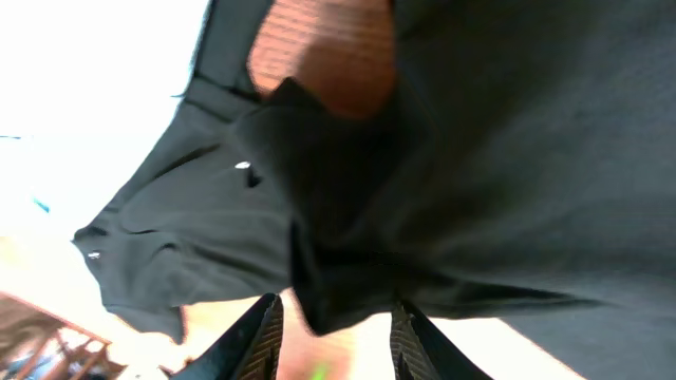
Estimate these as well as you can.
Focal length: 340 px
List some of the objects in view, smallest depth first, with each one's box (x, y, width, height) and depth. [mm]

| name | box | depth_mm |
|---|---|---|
| black cloth | [237, 0, 439, 379] | 147 |
| black cloth | [74, 0, 215, 342] | 234 |

